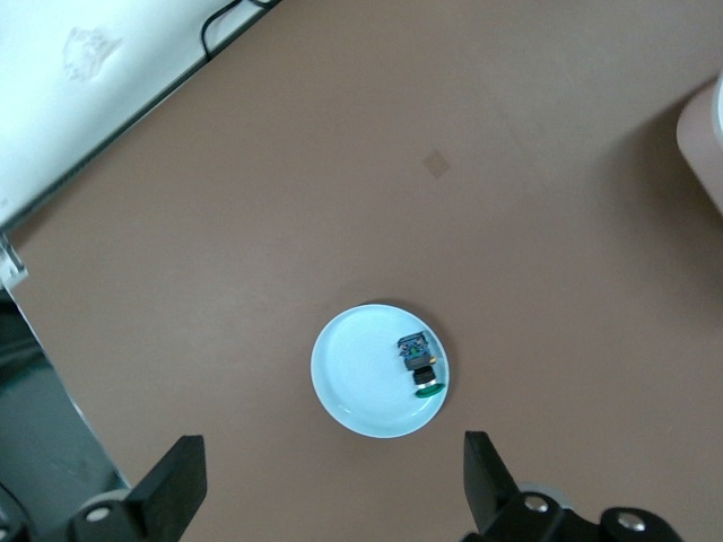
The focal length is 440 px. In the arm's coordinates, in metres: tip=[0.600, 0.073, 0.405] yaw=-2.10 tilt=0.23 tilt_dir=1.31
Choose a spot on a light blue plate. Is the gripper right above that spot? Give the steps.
Light blue plate: at (363, 381)
Where the gripper would land: (427, 276)
Offset right in the image ≈ -0.087 m
Offset up in the image ≈ -0.144 m
Image right, in the arm's axes = (cos(yaw), sin(yaw)) = (cos(-2.10), sin(-2.10)) = (-0.505, -0.863)
Image up, in the arm's axes = (-sin(yaw), cos(yaw)) = (0.863, -0.505)
Move = offset right · image right + offset up · image up = -0.087 · (-0.505, -0.863) + (-0.144) · (0.863, -0.505) = (-0.080, 0.148) m
New position = tip + move = (0.600, 0.073) + (-0.080, 0.148) = (0.520, 0.221) m
Distance to move = √((-0.080)² + 0.148²) = 0.168 m
Lined up (within 0.02 m)? 0.168 ≥ 0.02, so no
